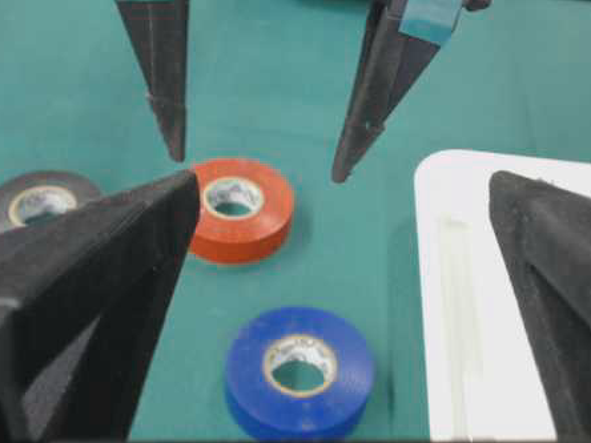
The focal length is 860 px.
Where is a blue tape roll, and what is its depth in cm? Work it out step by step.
Position in the image: (273, 413)
Edges: (225, 373), (373, 373)
Size in pixels = 373 - 225 = 148 px
Real size ≈ 7.0 cm
Depth = focal length * real size / size in pixels = 860 * 7.0 / 148 = 40.7 cm
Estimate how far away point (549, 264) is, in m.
0.123
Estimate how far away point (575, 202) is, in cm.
12.7
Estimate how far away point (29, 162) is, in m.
0.535
